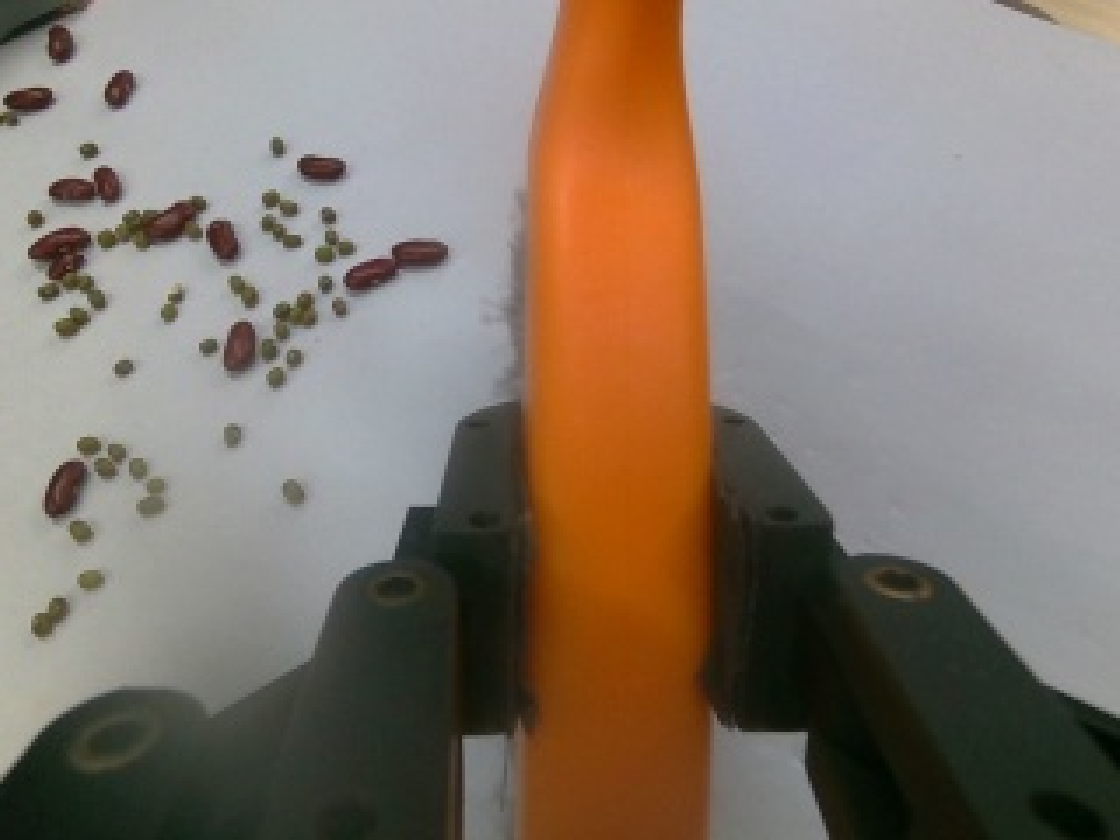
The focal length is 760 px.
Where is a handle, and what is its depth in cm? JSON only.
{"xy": [614, 211], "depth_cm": 9.2}
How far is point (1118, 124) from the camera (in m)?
0.24
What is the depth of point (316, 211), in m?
0.23
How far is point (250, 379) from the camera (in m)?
0.20
